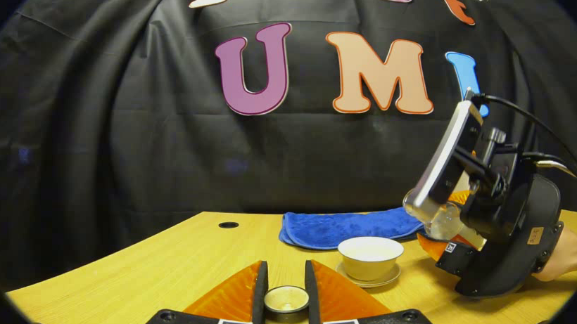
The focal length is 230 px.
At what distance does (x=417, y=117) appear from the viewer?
0.61 m

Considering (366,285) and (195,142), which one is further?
(195,142)

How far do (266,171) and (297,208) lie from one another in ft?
0.52

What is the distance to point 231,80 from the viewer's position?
0.65m

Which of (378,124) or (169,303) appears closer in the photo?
(169,303)

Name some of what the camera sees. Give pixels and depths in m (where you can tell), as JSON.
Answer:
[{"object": "wooden table", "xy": [155, 273], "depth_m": 0.238}, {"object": "folded blue cloth", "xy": [345, 228], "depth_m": 0.416}, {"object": "bottle", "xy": [441, 219]}, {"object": "white teacup", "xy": [370, 257], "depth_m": 0.230}, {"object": "cream teacup lid", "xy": [286, 301]}]

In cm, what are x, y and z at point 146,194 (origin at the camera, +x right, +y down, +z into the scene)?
(-43.0, 10.9, 57.5)

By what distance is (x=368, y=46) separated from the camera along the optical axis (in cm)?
60.6

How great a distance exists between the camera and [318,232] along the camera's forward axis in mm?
410

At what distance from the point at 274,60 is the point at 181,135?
1.270ft

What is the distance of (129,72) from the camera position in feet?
1.78

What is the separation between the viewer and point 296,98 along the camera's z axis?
0.64 metres

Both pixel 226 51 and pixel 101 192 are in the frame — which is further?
pixel 226 51

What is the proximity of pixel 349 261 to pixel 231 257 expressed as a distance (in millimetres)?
200

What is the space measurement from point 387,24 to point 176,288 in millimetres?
989

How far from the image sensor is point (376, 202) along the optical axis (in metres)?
0.64

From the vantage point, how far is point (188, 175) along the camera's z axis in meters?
0.66

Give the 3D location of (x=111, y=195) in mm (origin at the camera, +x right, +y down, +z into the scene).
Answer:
(-523, 111, 507)
